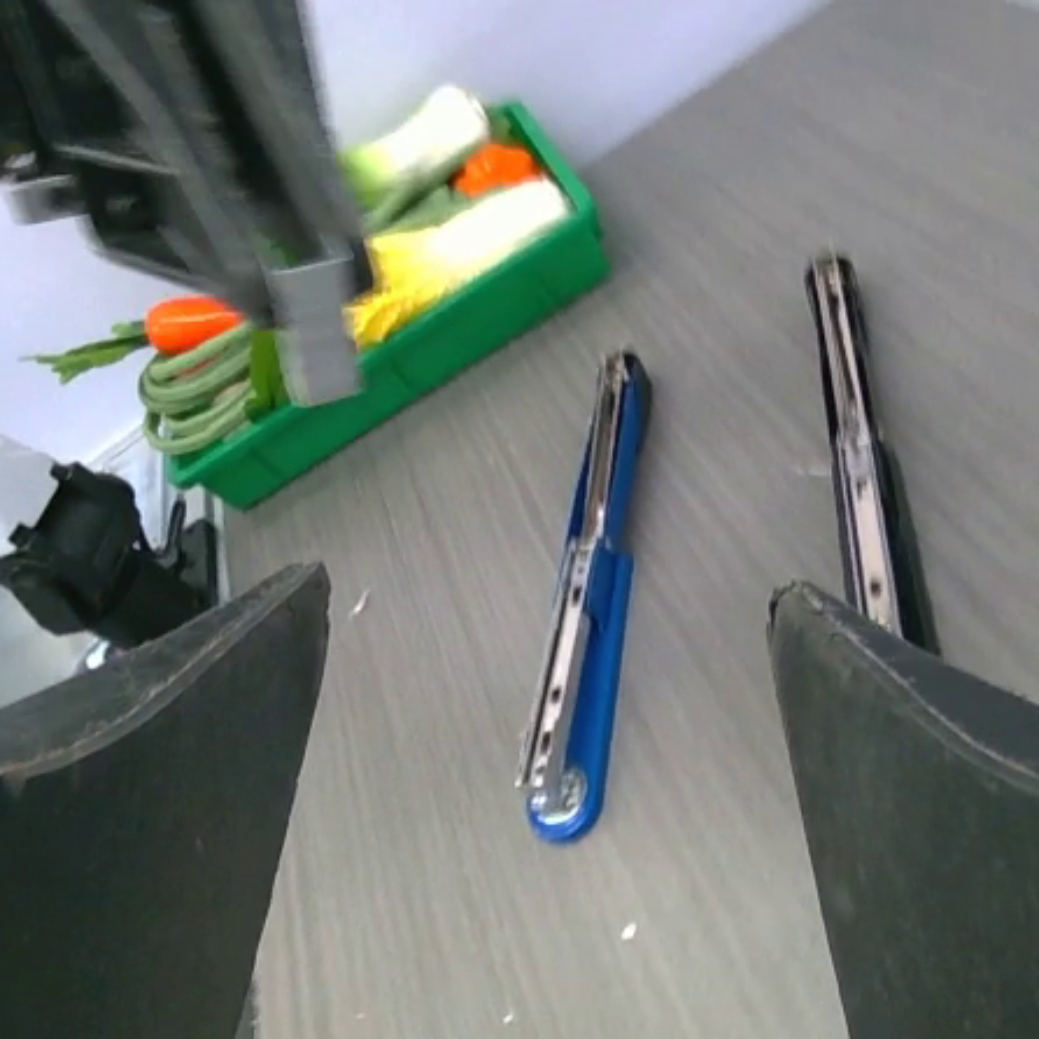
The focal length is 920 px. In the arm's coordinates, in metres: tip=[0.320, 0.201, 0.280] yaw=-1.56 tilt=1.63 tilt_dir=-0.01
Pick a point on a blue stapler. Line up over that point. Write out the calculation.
Blue stapler: pixel (567, 741)
Spot straight below the gripper: (874, 995)
Gap right in the image: about -0.111 m
Gap up in the image: about 0.113 m
Image right, in the arm's axes = (cos(yaw), sin(yaw)) = (cos(-1.56), sin(-1.56)) = (0.011, -1.000)
Image up, in the arm's axes = (-sin(yaw), cos(yaw)) = (1.000, 0.011)
Move = gap right * image right + gap up * image up = -0.111 * (0.011, -1.000) + 0.113 * (1.000, 0.011) = (0.112, 0.112) m
New position = tip + move = (0.320, 0.201) + (0.112, 0.112) = (0.432, 0.313) m
Distance to move = sqrt(0.112^2 + 0.112^2) = 0.158 m
Already lined up (within 0.02 m)? 0.158 >= 0.02, so no
